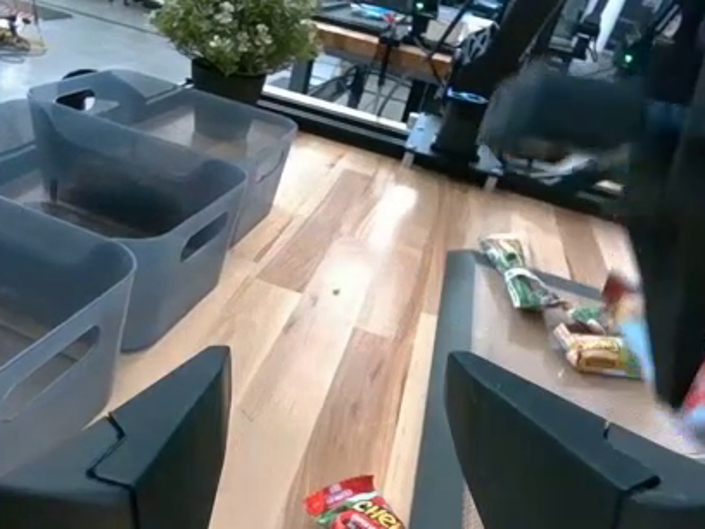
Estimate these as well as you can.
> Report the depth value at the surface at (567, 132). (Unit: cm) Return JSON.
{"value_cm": 19.0}
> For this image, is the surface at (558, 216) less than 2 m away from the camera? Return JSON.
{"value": true}
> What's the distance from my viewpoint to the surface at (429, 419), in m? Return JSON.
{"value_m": 0.331}
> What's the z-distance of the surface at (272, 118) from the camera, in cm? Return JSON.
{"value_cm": 50.8}
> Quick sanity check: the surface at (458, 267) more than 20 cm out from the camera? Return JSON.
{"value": true}
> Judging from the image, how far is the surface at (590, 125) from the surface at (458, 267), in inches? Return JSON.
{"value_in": 13.0}
